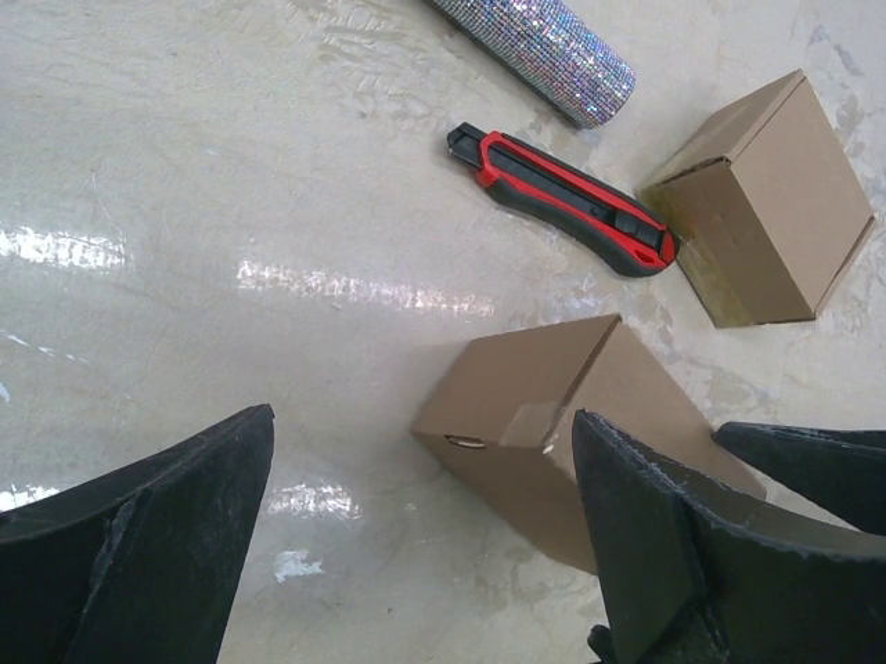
**Question:** Determine if the end effector, advanced 40 centimetres along its pointing direction, would still be short of the smaller carton at (762,197). (Y/N)
**Answer:** N

**Question:** Determine if the end effector, advanced 11 centimetres along its pointing direction, would still be short of the glittery cylinder at (533,35). (Y/N)
**Answer:** Y

**Question:** What left-right shift would put the TCP in line with the smaller carton at (762,197) in cm?
**Answer:** Should be 17.8 centimetres right.

